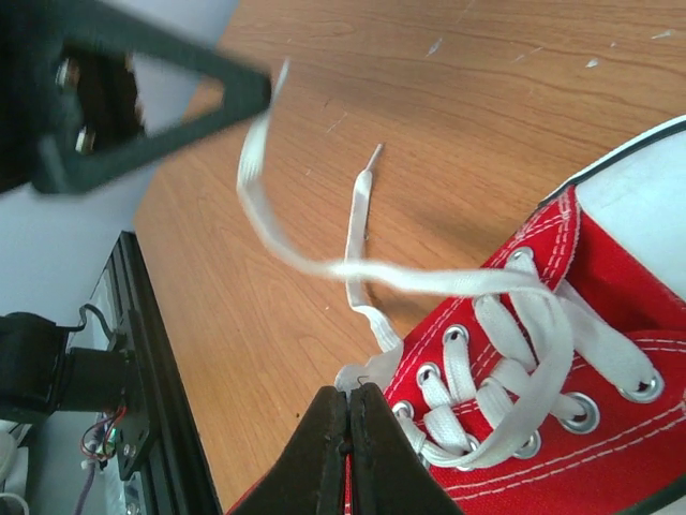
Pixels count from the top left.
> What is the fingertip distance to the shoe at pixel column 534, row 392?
~0.049 meters
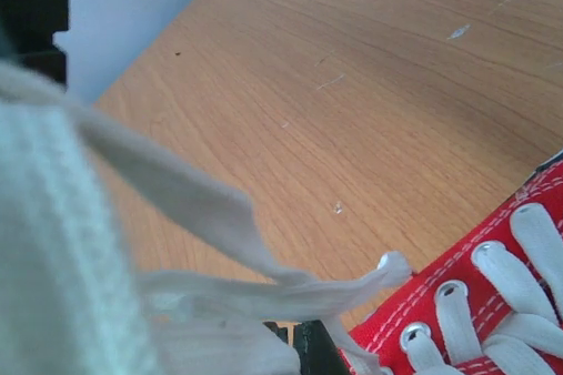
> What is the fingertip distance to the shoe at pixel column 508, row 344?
~0.049 meters
